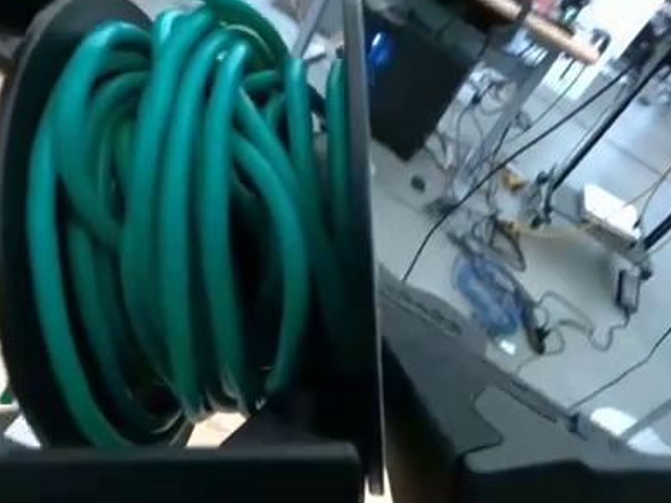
How much must you move, and which ways, to put your fingers on the coil at (178, 216)?
3.1cm to the left, 2.9cm up and 1.6cm back in the gripper frame.
